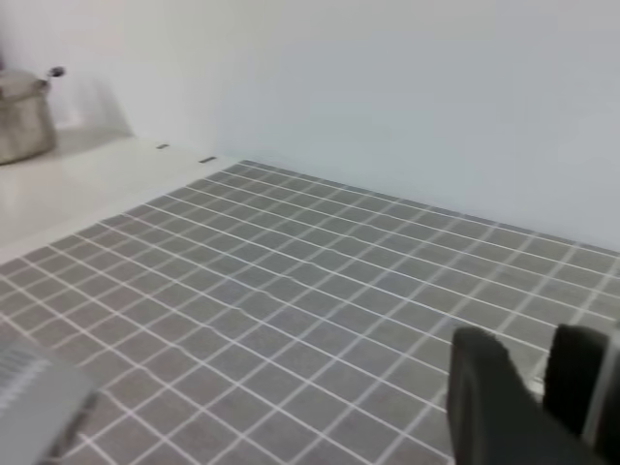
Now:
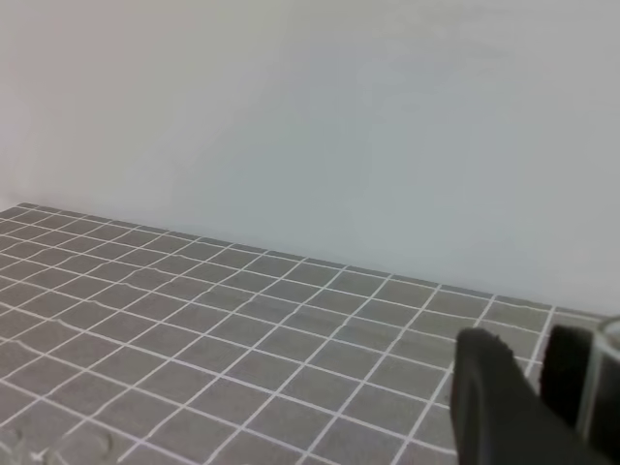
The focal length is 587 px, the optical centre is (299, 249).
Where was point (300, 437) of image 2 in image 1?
[521, 364]
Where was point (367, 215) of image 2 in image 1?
[559, 191]
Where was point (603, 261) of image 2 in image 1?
out of view
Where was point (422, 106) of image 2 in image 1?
out of view
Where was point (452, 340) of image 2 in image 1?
out of view
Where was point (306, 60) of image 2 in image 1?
[520, 60]
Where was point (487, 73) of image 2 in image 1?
out of view
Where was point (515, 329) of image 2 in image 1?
out of view
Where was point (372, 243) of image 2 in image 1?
[560, 215]
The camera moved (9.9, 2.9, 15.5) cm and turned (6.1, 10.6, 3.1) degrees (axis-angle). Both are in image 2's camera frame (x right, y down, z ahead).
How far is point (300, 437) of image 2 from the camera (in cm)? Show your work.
Match in image 1: (521, 364)
Lens distortion: small
Without the rotation = (521, 364) rotated by (-6.1, -10.6, -3.1) degrees = (415, 414)
Shift in x = 415 - 300 = 115 px
Pixels from centre = 415 - 299 = 116 px
Depth = (focal length * move right - pixels from centre * move ahead) / shift = (587 * 9.9 - 116 * 15.5) / 115 = (5811.3 - 1798) / 115 = 4013.3 / 115 = 34.9 cm
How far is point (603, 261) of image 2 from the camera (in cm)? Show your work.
Match in image 1: out of view, so can't triangulate
Depth ≈ 47.0 cm
